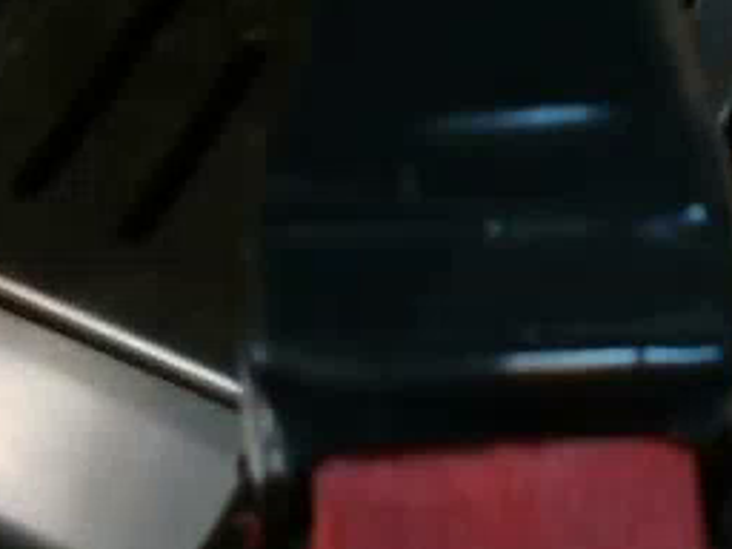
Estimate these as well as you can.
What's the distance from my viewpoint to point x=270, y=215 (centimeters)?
9.0 cm
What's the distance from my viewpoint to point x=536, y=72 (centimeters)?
9.5 cm
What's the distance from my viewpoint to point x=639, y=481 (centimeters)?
8.6 cm
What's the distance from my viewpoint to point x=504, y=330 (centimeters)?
8.6 cm
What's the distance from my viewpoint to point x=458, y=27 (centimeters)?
9.7 cm
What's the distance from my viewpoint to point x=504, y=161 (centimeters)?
9.1 cm
